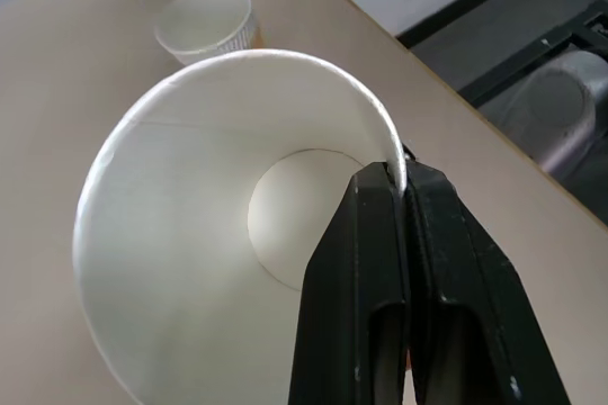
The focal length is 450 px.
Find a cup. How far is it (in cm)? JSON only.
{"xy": [209, 21], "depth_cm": 33.0}
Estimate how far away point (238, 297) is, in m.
0.14
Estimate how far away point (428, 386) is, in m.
0.07
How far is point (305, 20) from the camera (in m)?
0.40
